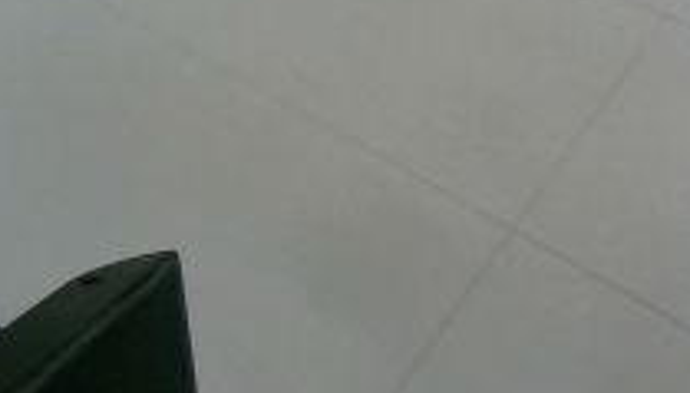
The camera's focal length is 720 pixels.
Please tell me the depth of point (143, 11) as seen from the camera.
The depth is 29.4 cm.

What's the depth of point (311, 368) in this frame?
I'd estimate 20.4 cm.

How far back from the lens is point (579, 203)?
Approximately 20.4 cm.

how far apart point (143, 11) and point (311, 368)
It comes to 16.2 cm.

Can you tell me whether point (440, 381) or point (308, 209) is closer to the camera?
Should be point (440, 381).

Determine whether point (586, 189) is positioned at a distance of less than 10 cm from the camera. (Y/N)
N

